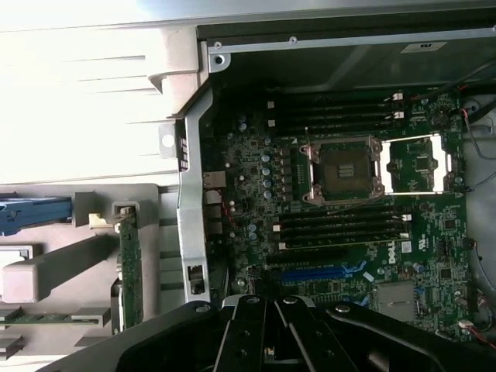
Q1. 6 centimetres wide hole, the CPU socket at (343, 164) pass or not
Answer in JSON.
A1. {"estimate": false}

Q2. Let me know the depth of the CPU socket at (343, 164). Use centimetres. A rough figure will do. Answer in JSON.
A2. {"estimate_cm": 35}

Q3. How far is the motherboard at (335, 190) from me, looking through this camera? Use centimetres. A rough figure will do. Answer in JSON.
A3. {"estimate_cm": 35}

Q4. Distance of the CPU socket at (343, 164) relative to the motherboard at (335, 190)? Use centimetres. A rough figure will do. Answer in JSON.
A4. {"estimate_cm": 3}

